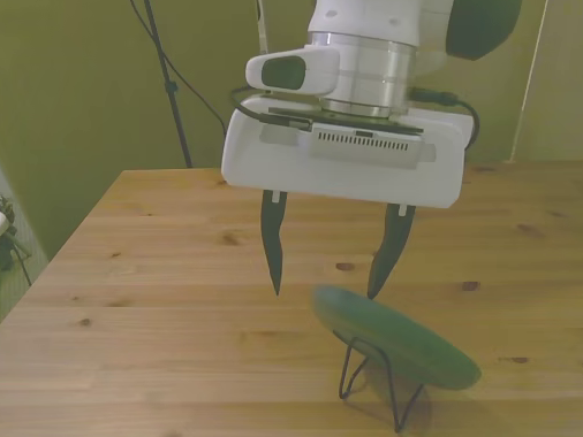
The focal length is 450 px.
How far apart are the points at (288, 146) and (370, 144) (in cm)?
6.6
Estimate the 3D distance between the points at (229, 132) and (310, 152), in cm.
6.4
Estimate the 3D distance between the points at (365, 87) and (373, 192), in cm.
9.0
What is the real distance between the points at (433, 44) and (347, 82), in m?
0.13
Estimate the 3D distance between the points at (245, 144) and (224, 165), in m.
0.02
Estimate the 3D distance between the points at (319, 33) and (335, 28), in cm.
1.3
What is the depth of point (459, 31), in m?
0.38
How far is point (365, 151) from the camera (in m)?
0.36
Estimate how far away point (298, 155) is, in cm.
35.7
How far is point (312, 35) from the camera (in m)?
0.33
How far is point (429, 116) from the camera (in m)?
0.36
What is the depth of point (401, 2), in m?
0.31
